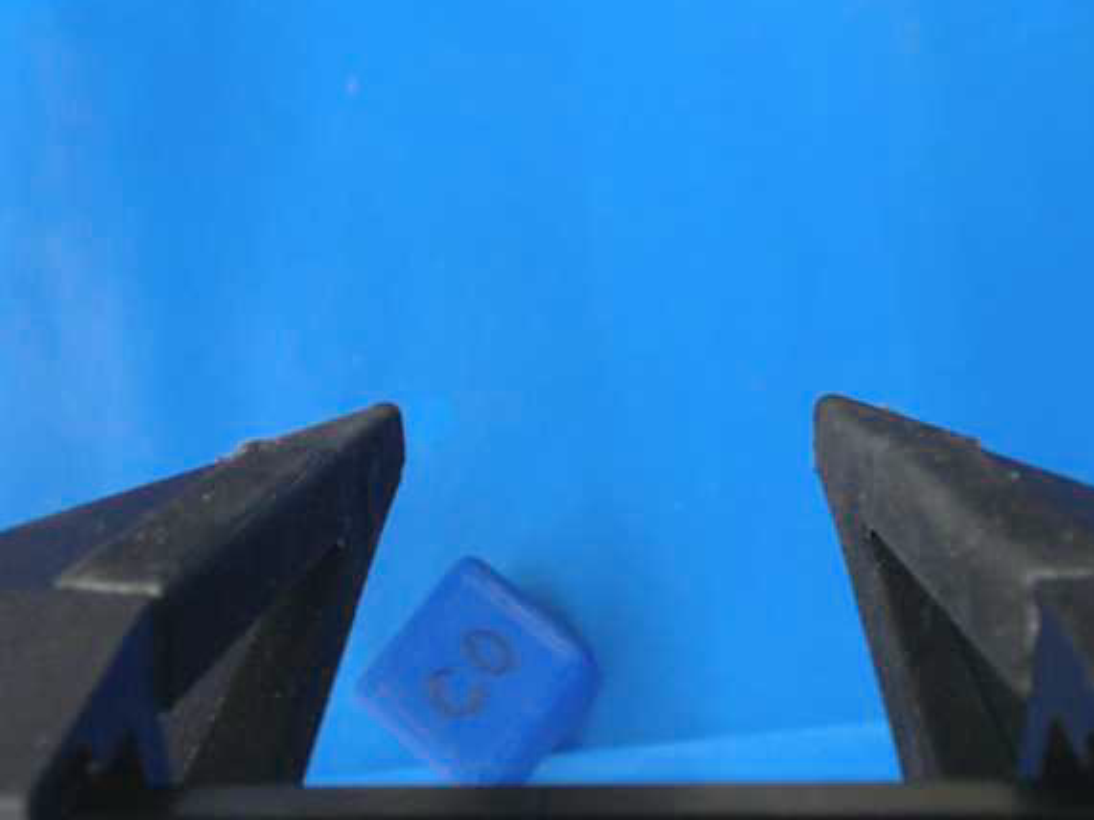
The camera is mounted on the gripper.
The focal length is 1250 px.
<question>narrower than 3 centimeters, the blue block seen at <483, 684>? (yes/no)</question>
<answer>No.</answer>
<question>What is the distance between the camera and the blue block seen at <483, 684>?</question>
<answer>10.5 inches.</answer>
